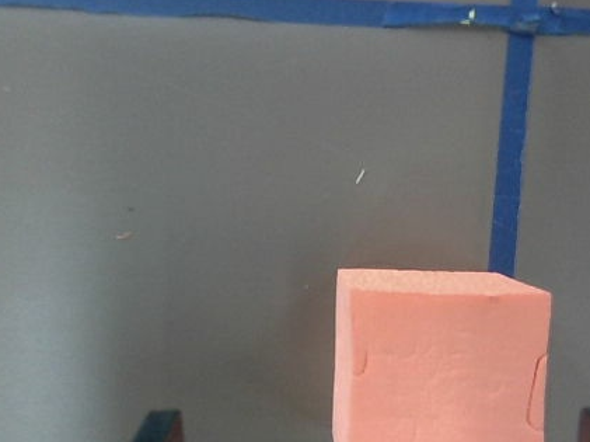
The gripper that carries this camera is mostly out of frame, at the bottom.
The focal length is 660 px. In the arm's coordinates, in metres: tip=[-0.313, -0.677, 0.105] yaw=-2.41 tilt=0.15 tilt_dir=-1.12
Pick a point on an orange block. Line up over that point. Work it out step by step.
Orange block: at (439, 350)
Spot straight below the gripper: (369, 398)
Gap right in the picture ≈ 0.020 m
Gap up in the picture ≈ 0.014 m
Picture right, in the arm's axes = (cos(yaw), sin(yaw)) = (cos(-2.41), sin(-2.41)) = (-0.744, -0.668)
Picture up, in the arm's axes = (-sin(yaw), cos(yaw)) = (0.668, -0.744)
Move = gap right × picture right + gap up × picture up = 0.020 × (-0.744, -0.668) + 0.014 × (0.668, -0.744) = (-0.006, -0.024) m
New position = tip + move = (-0.313, -0.677) + (-0.006, -0.024) = (-0.319, -0.701) m
Length of the move = √((-0.006)² + (-0.024)²) = 0.025 m
Lined up before moving (within 0.02 m)? 0.025 ≥ 0.02, so no
